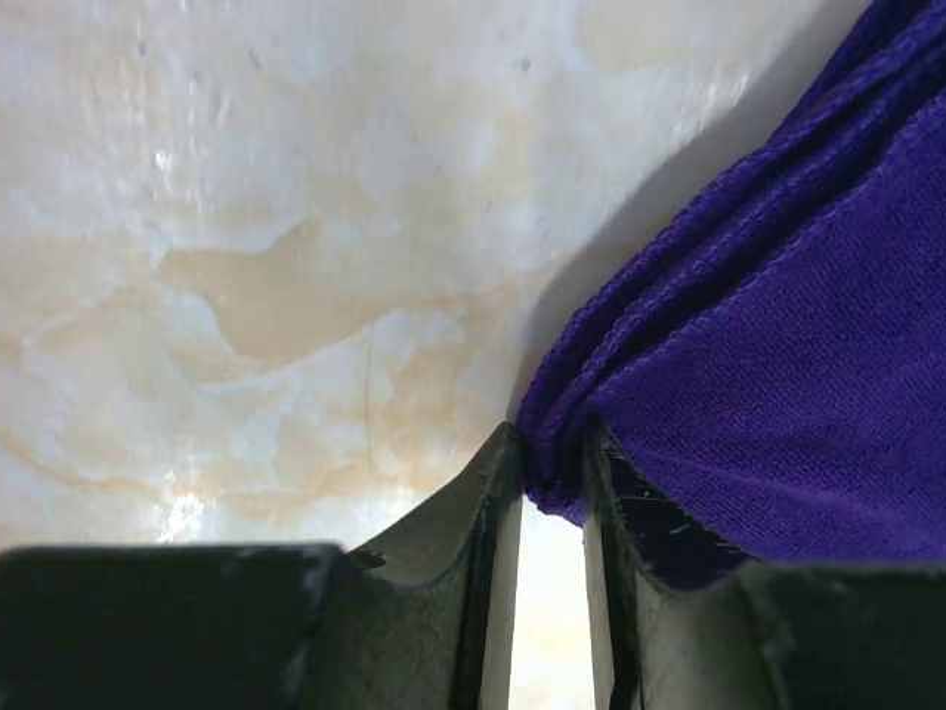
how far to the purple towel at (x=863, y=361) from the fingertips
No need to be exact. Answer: My estimate: 7 centimeters.
